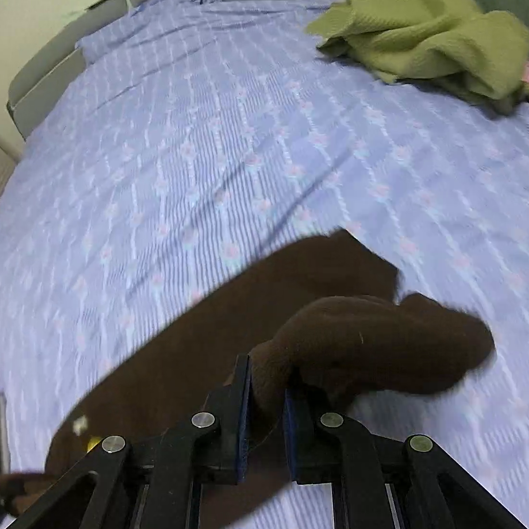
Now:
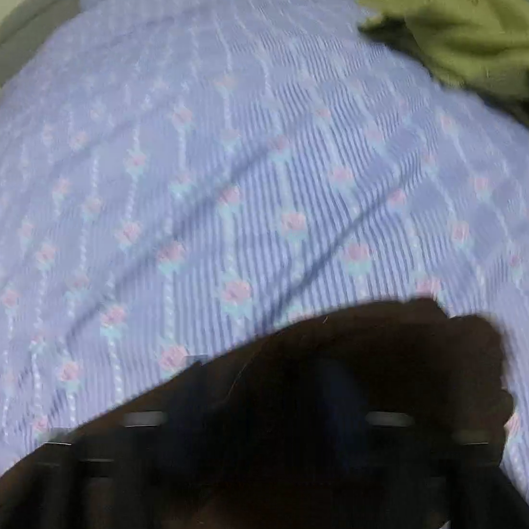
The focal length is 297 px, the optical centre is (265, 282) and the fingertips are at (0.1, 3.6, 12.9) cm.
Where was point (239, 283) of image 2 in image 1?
[232, 246]
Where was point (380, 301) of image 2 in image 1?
[313, 238]
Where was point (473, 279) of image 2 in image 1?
[388, 219]
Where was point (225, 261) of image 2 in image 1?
[223, 235]
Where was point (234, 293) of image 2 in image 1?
[229, 253]
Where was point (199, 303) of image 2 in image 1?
[209, 261]
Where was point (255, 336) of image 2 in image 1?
[242, 272]
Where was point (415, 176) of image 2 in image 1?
[346, 160]
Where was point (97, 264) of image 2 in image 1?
[143, 252]
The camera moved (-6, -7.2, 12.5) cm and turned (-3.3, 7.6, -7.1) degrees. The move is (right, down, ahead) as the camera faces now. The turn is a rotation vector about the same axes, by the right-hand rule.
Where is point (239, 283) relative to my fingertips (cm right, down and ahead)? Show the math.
Same point in image 1: (232, 246)
Lens distortion: small
Corrected for the turn = (232, 246) rotated by (3.3, -7.6, 7.1) degrees = (197, 221)
Shift in y = 221 − 283 = -62 px
Pixels from centre = 221 − 282 = -61 px
Depth = (focal length × move down − pixels from centre × move ahead) / shift = (297 × (-7.2) − (-61) × 12.5) / (-62) = (-2138.4 − (-762.5)) / (-62) = -1375.9 / (-62) = 22.2 cm
Right of the camera = (x − centre x) × depth / focal length = (239 − 265) × 22.2 / 297 = -1.9 cm
Down from the camera = (y − centre y) × depth / focal length = (283 − 282) × 22.2 / 297 = 0.1 cm
Offset = (right, down, depth) − fingertips = (-1.9, 0.1, 22.2) − (0.1, 3.6, 12.9) = (-2.0, -3.5, 9.3) cm
Between the fingers? no
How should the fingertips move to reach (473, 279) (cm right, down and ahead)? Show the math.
Same point in image 1: (388, 219)
Lens distortion: too large to triangulate
Depth by eye ≈ 19.5 cm
Right of the camera ≈ 16.6 cm
Down from the camera ≈ -0.2 cm
Offset = (right, down, depth) − fingertips = (16.6, -0.2, 19.5) − (0.1, 3.6, 12.9) = (16.5, -3.8, 6.6) cm
Between the fingers? no
